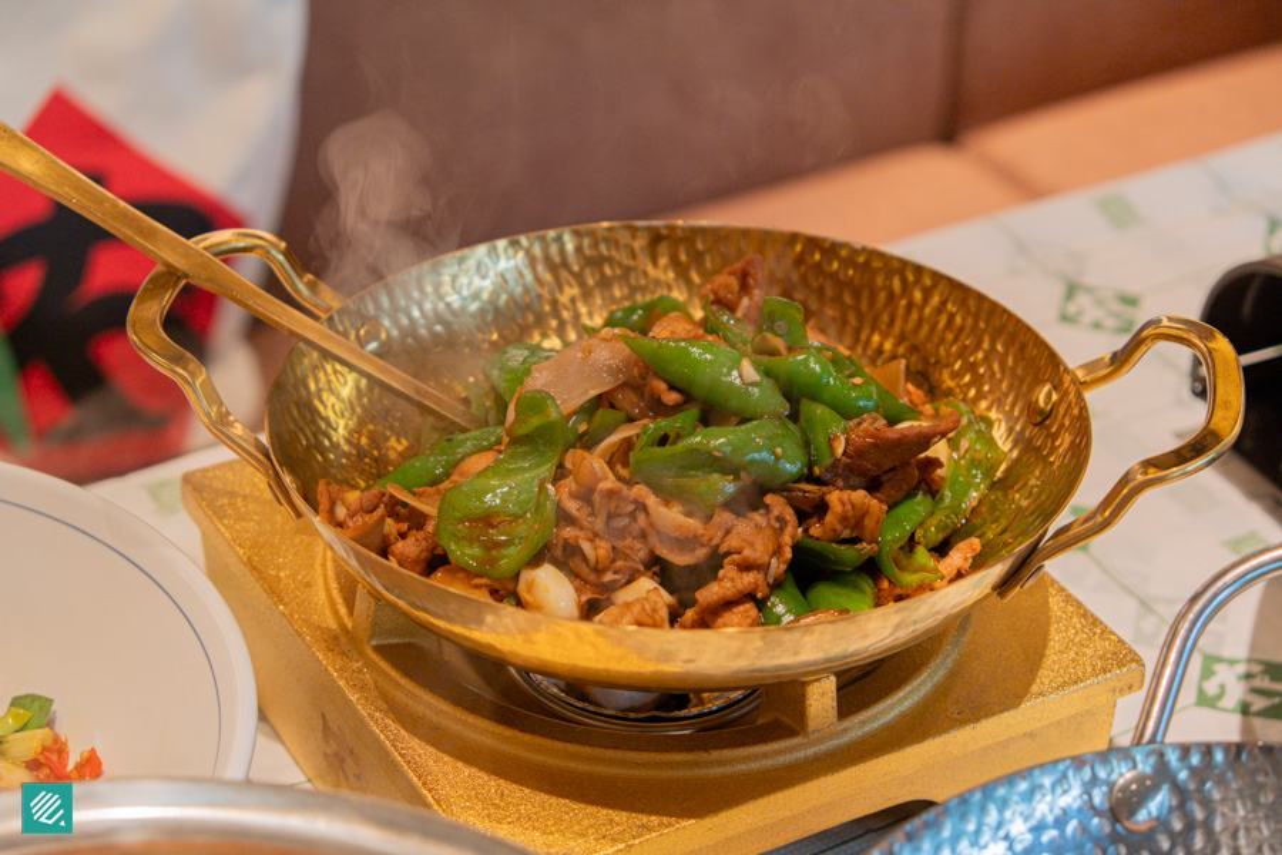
In reality, the metal pot handle at x=193, y=369 is 0.081m wide.
Measured along its longest side, the stir-fried dish at x=688, y=478 is about 0.200m.
